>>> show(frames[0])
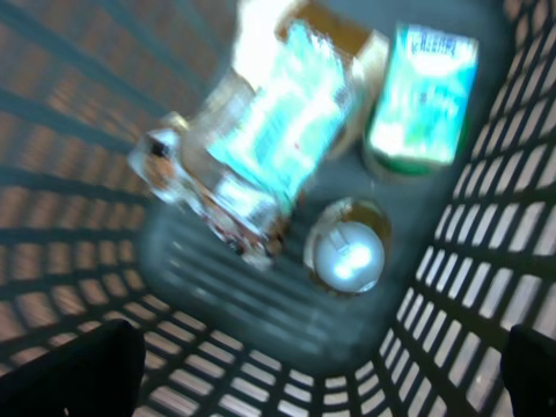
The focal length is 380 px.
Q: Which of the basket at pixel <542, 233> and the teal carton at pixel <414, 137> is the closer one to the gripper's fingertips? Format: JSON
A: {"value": "basket"}
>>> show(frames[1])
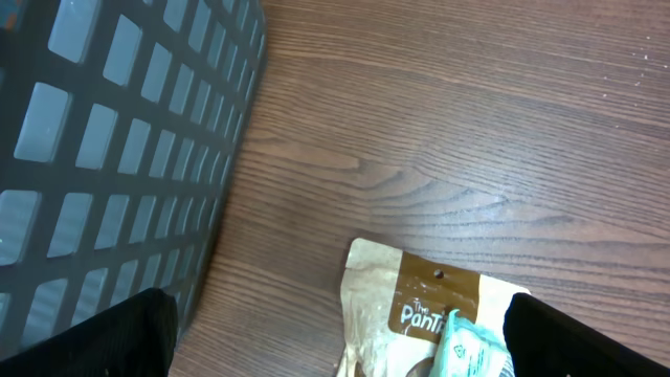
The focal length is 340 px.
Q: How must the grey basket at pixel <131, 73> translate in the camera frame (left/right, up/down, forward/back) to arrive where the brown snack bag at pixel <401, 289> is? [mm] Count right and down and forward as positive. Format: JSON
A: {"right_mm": 140, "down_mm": 130, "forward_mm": 133}
